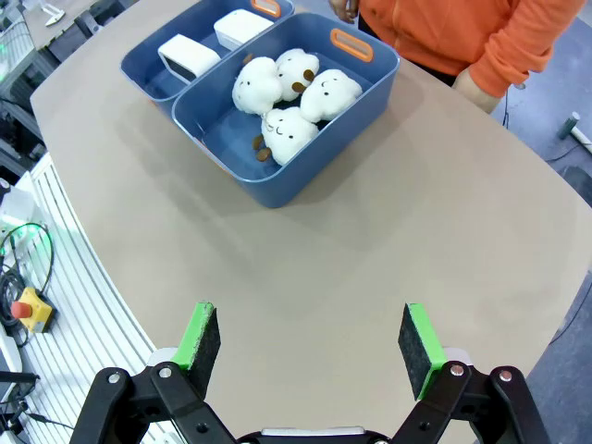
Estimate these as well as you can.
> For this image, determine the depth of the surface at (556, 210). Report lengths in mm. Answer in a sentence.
I'd say 393 mm.
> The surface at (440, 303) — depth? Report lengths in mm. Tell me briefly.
Approximately 381 mm.
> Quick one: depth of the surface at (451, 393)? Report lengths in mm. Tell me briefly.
Depth: 81 mm.
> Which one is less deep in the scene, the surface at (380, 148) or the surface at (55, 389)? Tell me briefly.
Looks like the surface at (380, 148).
